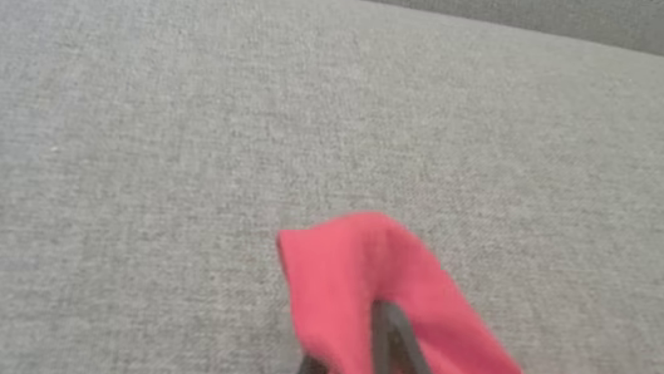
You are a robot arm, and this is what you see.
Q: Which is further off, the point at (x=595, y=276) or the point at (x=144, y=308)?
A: The point at (x=595, y=276).
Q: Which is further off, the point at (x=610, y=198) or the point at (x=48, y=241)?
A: The point at (x=610, y=198).
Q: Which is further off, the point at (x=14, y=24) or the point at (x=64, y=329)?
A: The point at (x=14, y=24).
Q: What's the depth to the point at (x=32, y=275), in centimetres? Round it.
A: 12 cm.
